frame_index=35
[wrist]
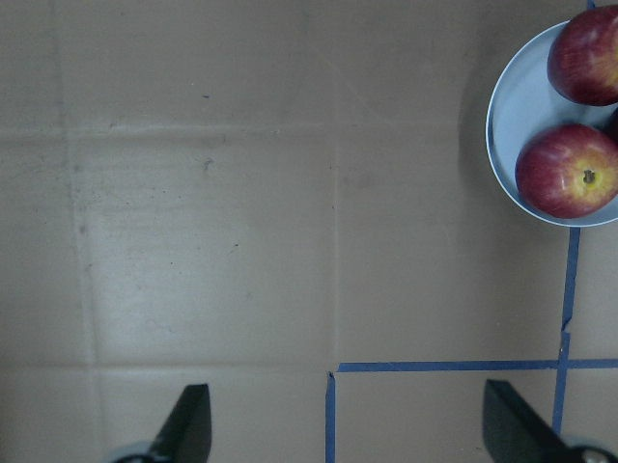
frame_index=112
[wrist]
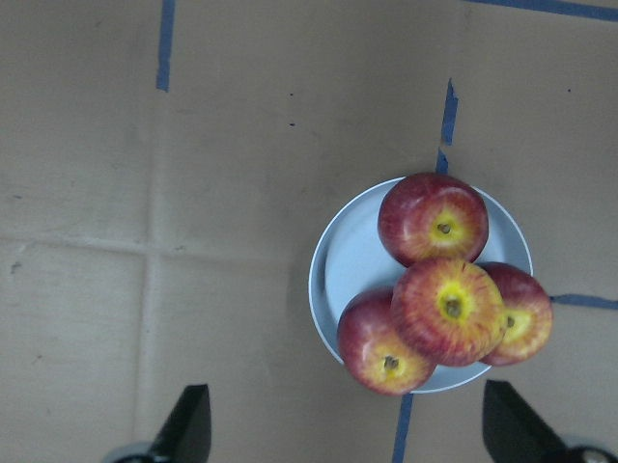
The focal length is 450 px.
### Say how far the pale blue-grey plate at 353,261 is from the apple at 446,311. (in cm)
~11.4 centimeters

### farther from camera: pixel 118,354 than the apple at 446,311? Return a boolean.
True

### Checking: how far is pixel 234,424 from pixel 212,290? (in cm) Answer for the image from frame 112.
~12.3 centimeters

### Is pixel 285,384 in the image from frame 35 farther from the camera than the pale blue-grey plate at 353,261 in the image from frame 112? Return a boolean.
True

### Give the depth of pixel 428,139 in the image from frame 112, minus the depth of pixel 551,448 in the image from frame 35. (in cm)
26.0 centimeters

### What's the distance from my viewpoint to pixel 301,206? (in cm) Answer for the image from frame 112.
~37.6 centimeters

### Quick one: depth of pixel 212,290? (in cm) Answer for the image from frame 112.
~38.5 centimeters

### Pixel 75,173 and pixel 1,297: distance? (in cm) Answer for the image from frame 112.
~12.8 centimeters

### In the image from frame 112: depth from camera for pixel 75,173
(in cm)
~37.3 centimeters

